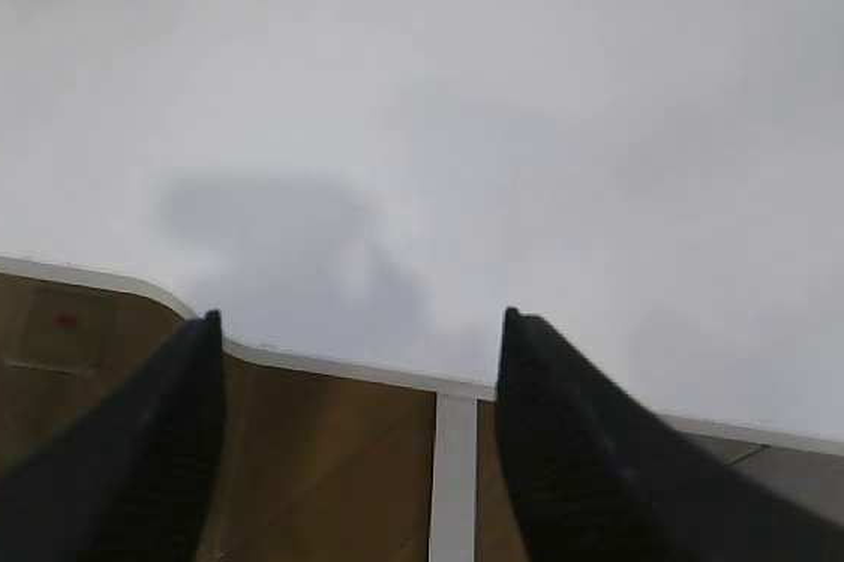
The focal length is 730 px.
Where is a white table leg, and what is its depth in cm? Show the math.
Pixel: (456, 439)
Opposite edges: (433, 495), (476, 498)
Span in pixels = √((476 − 433)² + (498 − 495)²) = 43 px
True span ≈ 6.8 cm
Distance = focal length × true span / span in pixels = 730 × 6.8 / 43 = 115.4 cm
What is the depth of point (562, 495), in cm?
9.0
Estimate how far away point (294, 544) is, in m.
1.085
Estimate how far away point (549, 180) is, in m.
0.425
